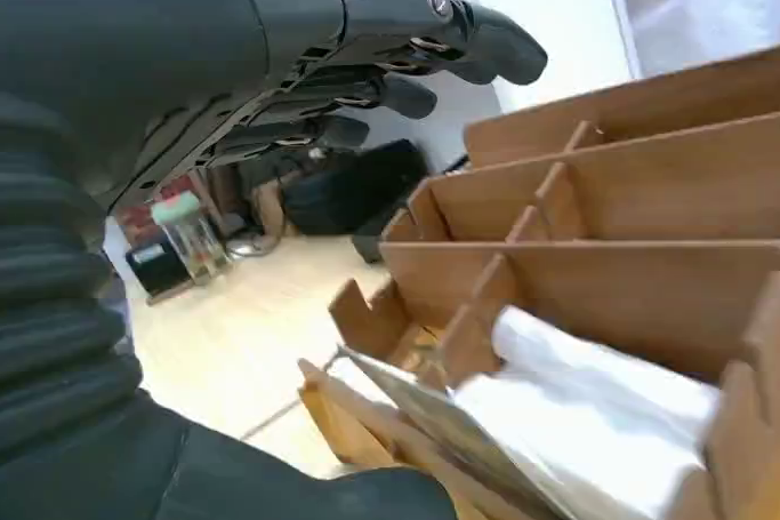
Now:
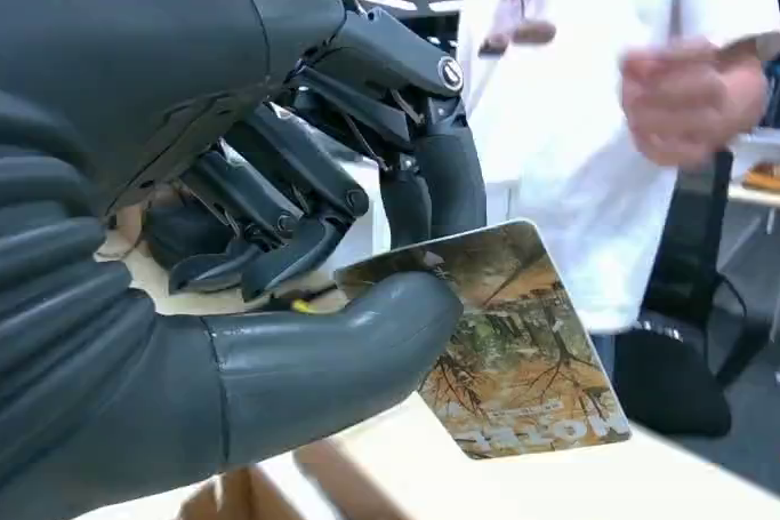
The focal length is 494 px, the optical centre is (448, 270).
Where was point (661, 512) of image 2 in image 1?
out of view
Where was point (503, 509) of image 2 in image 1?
hidden
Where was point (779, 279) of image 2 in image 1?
out of view
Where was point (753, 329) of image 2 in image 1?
out of view
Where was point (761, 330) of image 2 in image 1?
out of view
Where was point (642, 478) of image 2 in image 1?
out of view
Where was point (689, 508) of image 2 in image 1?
out of view
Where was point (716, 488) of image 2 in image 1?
out of view
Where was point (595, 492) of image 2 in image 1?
out of view
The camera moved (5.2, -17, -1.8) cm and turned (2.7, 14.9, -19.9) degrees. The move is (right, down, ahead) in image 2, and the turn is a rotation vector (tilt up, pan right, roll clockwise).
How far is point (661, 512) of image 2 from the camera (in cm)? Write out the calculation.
Same point in image 1: out of view, so can't triangulate
Estimated depth ≈ 43.5 cm
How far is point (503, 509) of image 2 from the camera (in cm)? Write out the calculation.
Same point in image 1: hidden, so can't triangulate
Estimated depth ≈ 43.1 cm
